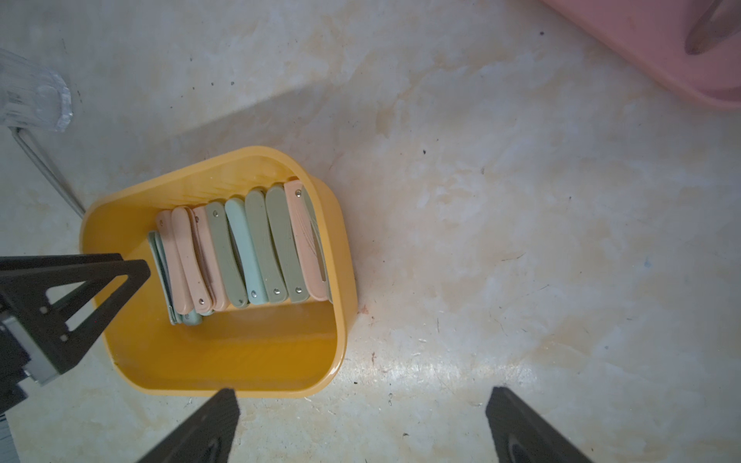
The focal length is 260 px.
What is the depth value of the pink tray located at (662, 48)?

141 mm

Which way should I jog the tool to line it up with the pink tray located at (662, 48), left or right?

Right

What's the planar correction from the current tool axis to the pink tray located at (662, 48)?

160 mm to the right / 112 mm up

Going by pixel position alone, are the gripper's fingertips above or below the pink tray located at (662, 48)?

Below

